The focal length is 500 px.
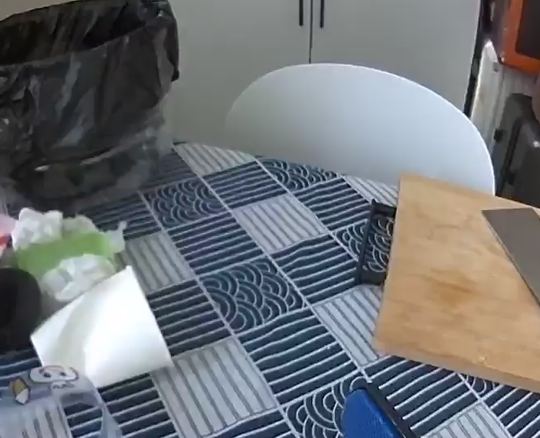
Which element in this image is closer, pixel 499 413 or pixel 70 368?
pixel 70 368

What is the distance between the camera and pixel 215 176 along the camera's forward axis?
574 millimetres

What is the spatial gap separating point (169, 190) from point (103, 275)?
20.0 cm

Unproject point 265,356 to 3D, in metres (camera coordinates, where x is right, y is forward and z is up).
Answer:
(-0.001, 0.382, -0.106)

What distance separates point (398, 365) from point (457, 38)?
1.22 metres

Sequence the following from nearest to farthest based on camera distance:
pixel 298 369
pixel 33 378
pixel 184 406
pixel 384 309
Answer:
pixel 33 378, pixel 184 406, pixel 298 369, pixel 384 309

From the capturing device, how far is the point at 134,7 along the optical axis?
525 millimetres

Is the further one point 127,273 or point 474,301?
point 474,301

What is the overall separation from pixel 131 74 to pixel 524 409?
443mm

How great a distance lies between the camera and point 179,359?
373 mm

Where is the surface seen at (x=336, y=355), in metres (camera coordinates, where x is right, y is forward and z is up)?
(0.056, 0.387, -0.106)

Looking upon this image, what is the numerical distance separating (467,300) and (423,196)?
14.9cm

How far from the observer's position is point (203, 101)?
5.535 ft

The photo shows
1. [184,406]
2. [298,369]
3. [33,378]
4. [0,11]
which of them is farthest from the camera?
[0,11]

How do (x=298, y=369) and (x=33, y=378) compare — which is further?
(x=298, y=369)

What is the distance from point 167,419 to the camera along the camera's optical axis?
33.1 cm

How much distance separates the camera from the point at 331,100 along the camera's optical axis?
2.273 feet

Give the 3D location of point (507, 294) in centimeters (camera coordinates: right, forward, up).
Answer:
(22.7, 42.8, -6.4)

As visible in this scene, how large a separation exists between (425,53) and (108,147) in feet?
3.88

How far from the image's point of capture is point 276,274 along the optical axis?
45.3 cm

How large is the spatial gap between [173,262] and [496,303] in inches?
11.90

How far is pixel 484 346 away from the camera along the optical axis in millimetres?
382

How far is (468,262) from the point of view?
458 millimetres
